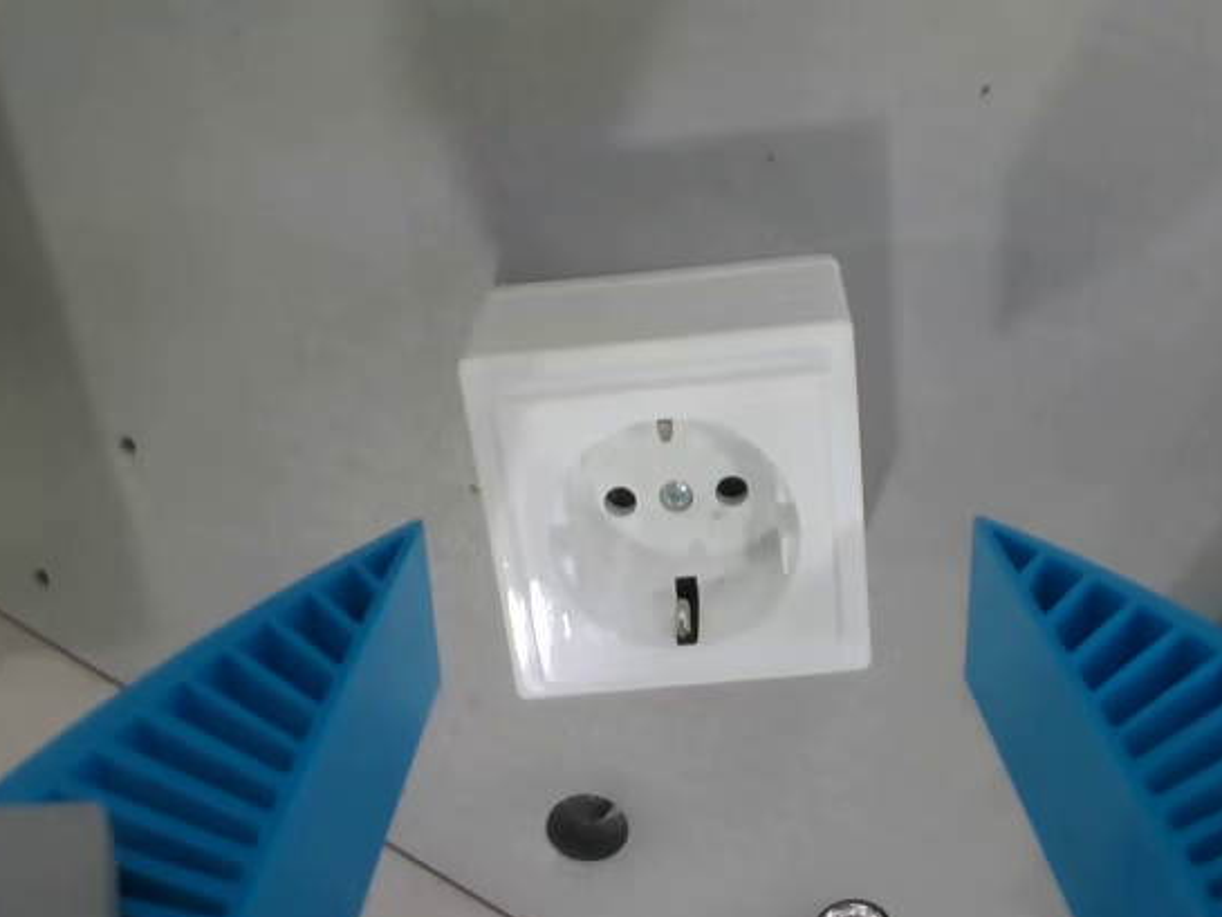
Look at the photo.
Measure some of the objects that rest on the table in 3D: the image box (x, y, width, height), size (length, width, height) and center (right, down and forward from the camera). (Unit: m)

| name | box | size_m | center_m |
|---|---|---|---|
| white power socket | [460, 258, 410, 439] | [0.062, 0.060, 0.049] | [0.012, 0.001, 0.238] |

